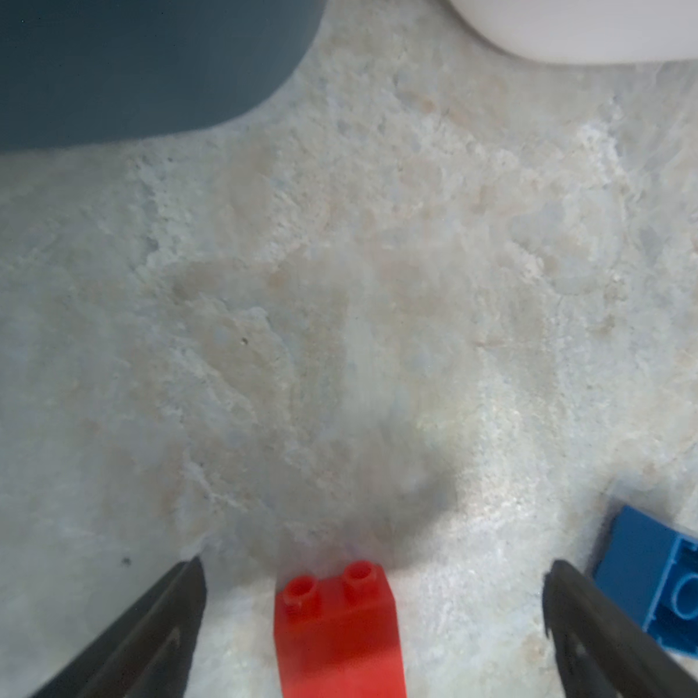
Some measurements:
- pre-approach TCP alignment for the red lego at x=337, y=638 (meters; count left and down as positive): (0.008, 0.017)
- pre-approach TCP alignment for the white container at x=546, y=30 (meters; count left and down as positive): (-0.043, -0.111)
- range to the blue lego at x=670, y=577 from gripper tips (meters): 0.093
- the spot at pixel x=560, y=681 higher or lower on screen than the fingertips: lower
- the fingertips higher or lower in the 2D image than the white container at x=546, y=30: lower
